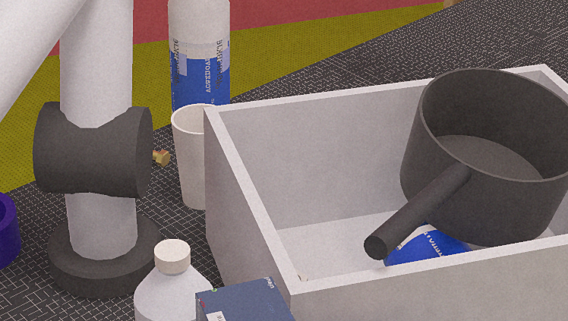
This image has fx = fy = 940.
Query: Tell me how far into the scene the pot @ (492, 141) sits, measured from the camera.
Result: 1044 mm
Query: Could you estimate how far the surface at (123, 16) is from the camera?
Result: 886 mm
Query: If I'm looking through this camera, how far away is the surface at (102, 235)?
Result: 952 mm
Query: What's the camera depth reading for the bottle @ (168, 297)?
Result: 778 mm
